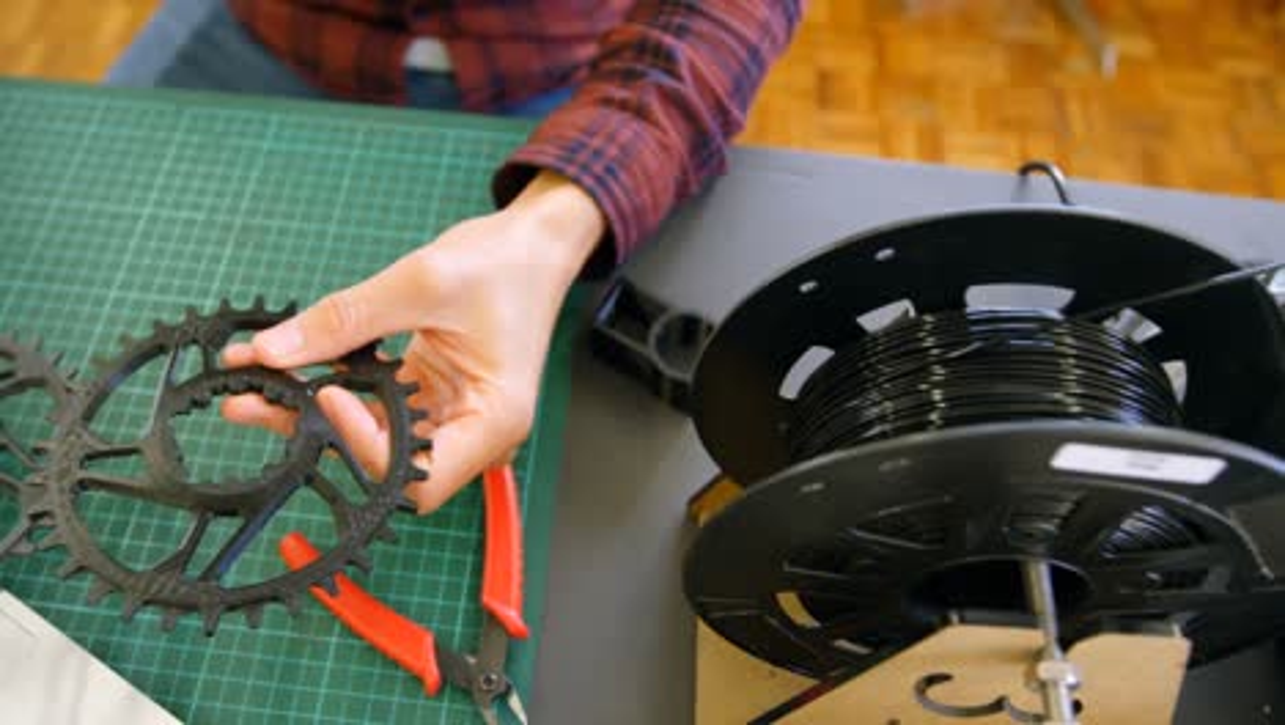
<question>camera to the shirt cuff distance pls
In m, please. Roughly is fine. Reply in plain English.</question>
<answer>Seen from the camera, the shirt cuff lies at a depth of 0.69 meters.</answer>
<question>Tell me if the black chainring seen at (x=221, y=495) is wider than 0.09 meters.</question>
<answer>Yes.</answer>
<question>what is distance of the black chainring seen at (x=221, y=495) to the camera
In m, please. Roughly is fine. Reply in plain English.</question>
<answer>The scene depth at the black chainring seen at (x=221, y=495) is 0.58 meters.</answer>
